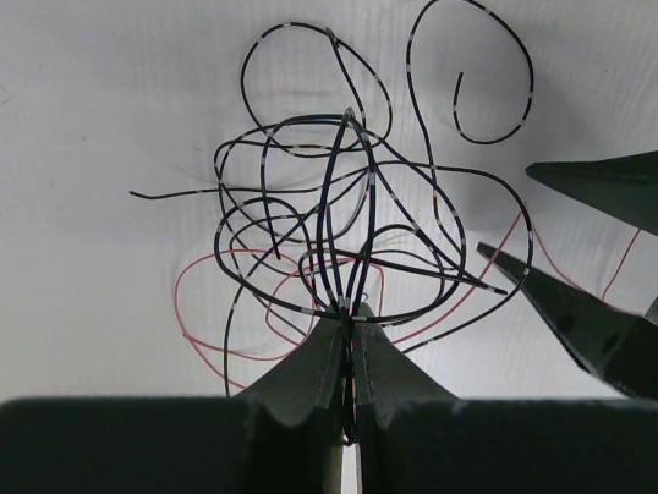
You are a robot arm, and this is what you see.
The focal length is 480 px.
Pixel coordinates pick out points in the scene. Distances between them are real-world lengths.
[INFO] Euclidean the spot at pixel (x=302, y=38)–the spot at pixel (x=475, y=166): 10.3 centimetres.
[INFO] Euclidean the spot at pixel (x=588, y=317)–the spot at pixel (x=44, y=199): 24.4 centimetres.
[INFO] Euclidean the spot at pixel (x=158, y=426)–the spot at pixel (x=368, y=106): 20.7 centimetres.
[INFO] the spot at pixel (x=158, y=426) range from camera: 3.3 centimetres.
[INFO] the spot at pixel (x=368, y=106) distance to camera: 22.2 centimetres.
